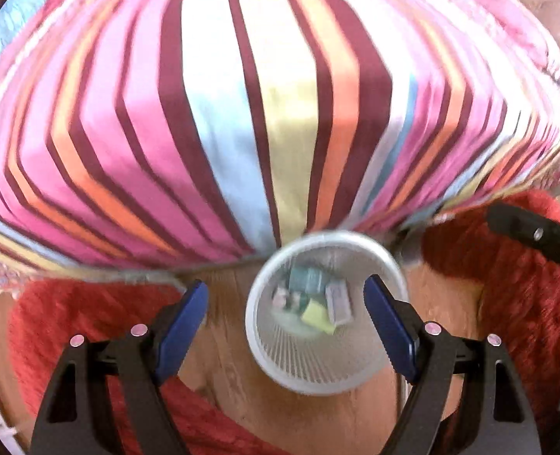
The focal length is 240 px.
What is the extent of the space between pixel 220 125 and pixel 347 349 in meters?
0.431

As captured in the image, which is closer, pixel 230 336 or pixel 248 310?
pixel 248 310

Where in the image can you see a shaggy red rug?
(518, 281)

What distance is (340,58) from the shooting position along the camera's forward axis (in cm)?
10.4

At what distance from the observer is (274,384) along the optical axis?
1.618ft

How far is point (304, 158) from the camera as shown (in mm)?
154

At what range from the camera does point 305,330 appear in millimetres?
503

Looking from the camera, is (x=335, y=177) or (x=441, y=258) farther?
(x=441, y=258)

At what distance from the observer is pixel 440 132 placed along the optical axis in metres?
0.143

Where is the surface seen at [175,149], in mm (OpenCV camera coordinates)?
(-59, -43, 121)

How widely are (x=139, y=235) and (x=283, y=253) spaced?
192 mm

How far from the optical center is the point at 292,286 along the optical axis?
18.69 inches

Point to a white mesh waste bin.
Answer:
(264,352)

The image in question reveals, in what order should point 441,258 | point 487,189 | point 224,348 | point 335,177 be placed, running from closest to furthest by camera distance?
point 335,177
point 487,189
point 441,258
point 224,348

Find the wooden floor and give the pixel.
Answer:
(324, 428)

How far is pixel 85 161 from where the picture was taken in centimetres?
10.6

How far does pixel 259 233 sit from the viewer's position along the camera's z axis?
255mm

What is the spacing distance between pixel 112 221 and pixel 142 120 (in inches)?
4.07

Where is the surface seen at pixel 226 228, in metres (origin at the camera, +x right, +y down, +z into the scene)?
(-0.051, 0.001, 0.224)

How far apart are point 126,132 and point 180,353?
11.3 cm
